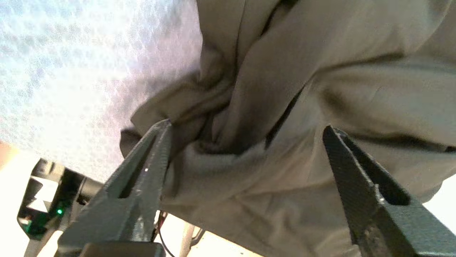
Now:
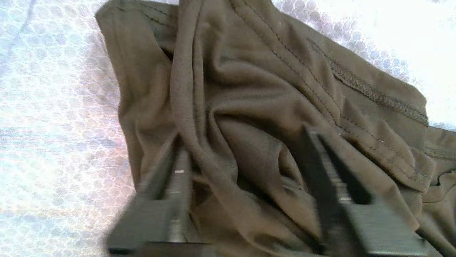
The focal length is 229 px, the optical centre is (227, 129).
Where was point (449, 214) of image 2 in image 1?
out of view
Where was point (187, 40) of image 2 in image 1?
out of view
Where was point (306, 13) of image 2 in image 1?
out of view
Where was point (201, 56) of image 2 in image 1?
out of view
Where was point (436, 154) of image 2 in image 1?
out of view
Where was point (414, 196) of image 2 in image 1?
out of view
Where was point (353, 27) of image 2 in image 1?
out of view
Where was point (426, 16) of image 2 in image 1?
out of view
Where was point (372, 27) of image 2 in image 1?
out of view
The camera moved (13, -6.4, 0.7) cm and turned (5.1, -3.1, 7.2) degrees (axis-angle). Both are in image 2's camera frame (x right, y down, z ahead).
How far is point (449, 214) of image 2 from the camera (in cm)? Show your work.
Same point in image 1: out of view, so can't triangulate
Depth by eye ≈ 19.8 cm
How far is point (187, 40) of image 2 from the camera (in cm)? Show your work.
Same point in image 1: out of view, so can't triangulate
Depth by eye ≈ 12.1 cm
